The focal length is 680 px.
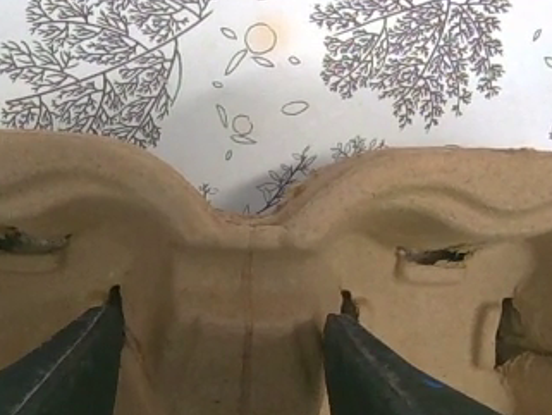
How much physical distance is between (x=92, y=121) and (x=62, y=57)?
0.79 inches

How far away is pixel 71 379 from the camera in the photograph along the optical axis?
0.104 metres

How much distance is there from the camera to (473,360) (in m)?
0.190

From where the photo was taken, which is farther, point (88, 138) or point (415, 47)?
point (415, 47)

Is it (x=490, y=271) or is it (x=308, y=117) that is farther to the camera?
(x=308, y=117)

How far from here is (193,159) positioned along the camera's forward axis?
0.203m

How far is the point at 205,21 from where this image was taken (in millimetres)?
200

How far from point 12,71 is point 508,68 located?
0.148 m

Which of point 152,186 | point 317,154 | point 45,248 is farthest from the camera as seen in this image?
point 317,154

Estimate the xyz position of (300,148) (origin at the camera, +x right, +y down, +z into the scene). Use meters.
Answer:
(0.007, -0.017, 0.207)

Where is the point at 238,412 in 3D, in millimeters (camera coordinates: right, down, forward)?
(-8, 43, 138)

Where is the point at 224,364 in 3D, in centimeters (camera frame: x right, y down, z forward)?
(-1.1, 3.2, 13.6)

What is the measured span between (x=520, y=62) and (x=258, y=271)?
122 mm

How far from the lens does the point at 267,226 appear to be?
0.142 metres

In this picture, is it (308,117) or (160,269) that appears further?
(308,117)

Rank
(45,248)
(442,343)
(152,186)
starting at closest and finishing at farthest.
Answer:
(152,186)
(45,248)
(442,343)

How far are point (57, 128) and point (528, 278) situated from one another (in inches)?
5.49

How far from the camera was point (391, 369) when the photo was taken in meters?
0.106

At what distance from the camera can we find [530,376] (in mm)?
183

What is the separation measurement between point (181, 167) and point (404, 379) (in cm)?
11.8

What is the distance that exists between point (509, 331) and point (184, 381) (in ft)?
0.326

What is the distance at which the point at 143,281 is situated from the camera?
0.152m

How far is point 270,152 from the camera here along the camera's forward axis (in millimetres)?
206
